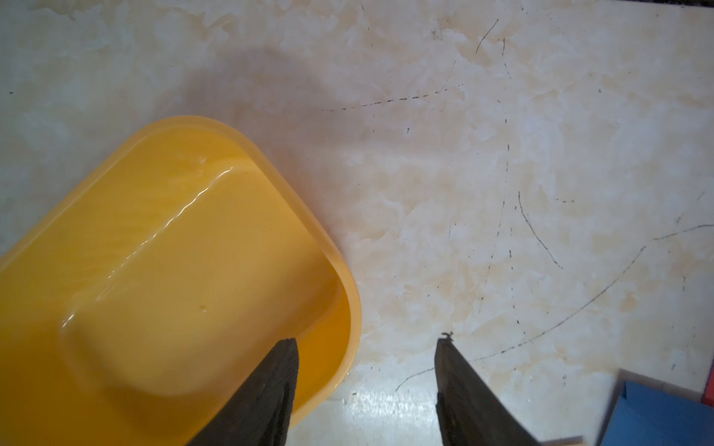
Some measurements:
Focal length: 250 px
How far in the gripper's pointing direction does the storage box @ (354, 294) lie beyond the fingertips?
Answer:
Approx. 3.3 cm.
